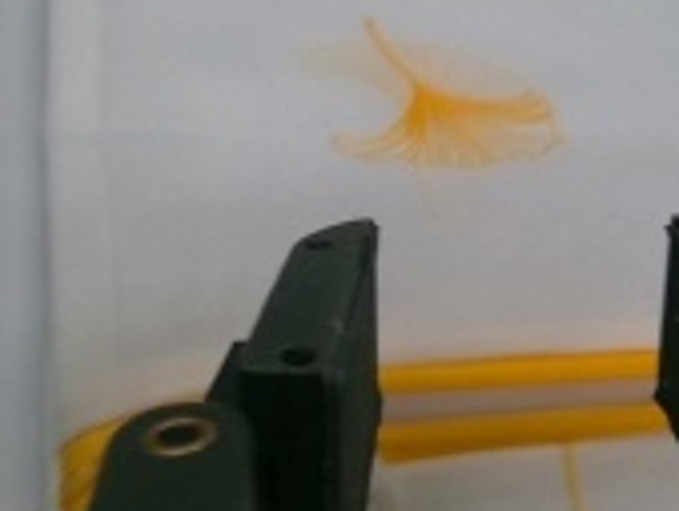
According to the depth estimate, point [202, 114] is 177 mm from the camera.
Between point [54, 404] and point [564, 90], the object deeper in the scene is point [564, 90].
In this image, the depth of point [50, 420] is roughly 130 mm.
